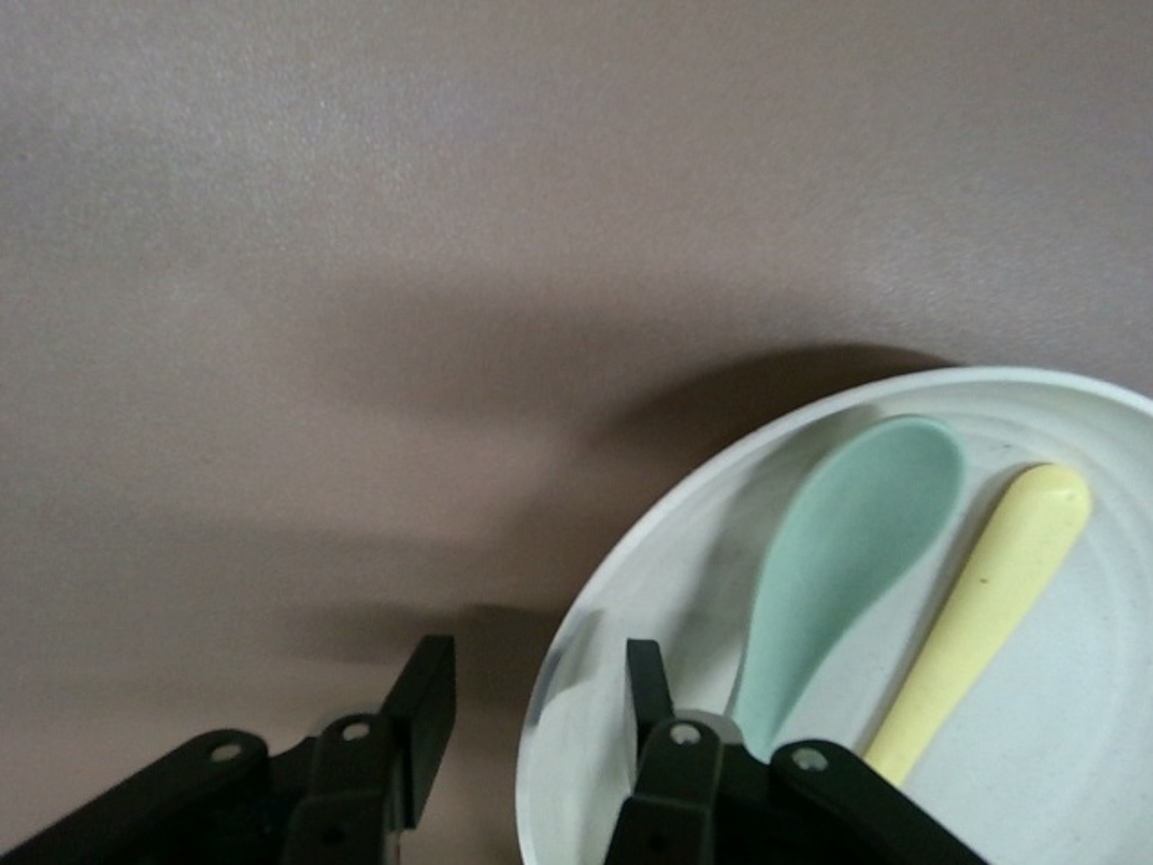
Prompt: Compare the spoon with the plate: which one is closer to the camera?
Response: When the spoon and the plate are compared by distance to the camera, the closer is the spoon.

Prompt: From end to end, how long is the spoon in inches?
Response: Taking its longest dimension, the spoon measures about 3.1 inches.

